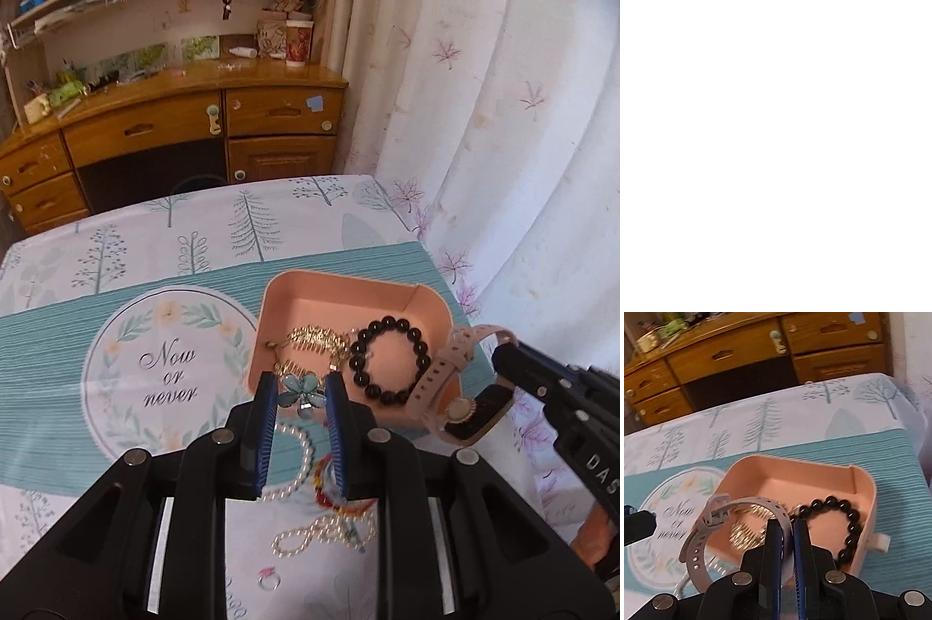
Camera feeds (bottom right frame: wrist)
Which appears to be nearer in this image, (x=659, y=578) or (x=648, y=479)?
(x=659, y=578)

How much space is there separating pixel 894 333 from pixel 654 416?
1.13 metres

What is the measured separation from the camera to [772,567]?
8.5 centimetres

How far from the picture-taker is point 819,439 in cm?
37.7

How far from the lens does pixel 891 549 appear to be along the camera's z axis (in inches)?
9.32

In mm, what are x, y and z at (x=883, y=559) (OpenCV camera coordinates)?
(108, 96, 233)

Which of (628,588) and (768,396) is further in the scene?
(768,396)

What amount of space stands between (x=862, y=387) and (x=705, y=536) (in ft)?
1.29

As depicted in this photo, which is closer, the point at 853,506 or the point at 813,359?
the point at 853,506

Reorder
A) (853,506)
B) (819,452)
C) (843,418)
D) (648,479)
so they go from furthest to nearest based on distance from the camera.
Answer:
(648,479) → (843,418) → (819,452) → (853,506)

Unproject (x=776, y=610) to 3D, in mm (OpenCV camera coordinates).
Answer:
(-1, 44, 68)

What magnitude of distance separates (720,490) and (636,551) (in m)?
0.19

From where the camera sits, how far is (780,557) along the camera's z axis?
0.306 feet

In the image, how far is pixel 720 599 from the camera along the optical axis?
2.60 inches

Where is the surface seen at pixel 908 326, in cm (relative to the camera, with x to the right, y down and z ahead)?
(29.6, -32.0, 46.1)

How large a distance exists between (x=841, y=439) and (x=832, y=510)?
120 millimetres

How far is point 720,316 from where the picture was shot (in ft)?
3.33

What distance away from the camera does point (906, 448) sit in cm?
31.4

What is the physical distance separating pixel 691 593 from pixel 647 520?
0.16 metres

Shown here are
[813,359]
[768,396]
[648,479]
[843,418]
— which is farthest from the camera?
[813,359]

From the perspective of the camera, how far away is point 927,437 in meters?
0.57

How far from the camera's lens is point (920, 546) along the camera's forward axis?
0.23m

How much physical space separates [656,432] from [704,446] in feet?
0.66
